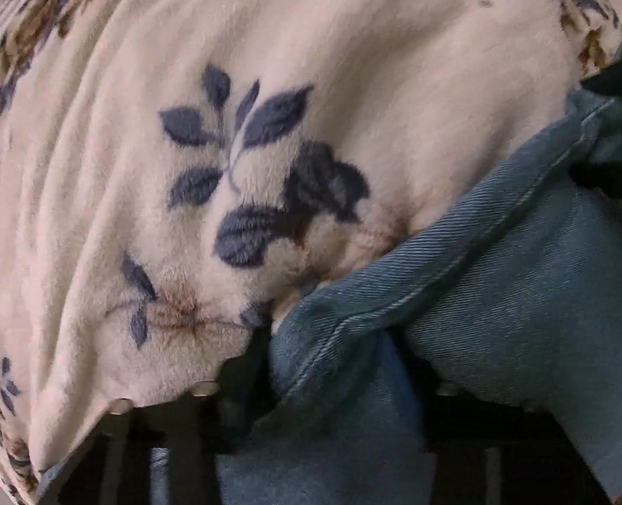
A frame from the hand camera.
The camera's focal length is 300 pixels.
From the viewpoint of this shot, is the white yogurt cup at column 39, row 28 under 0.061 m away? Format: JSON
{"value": null}
What distance separates the pants at column 514, row 312 from the camera, in m? Format: JSON
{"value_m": 0.092}
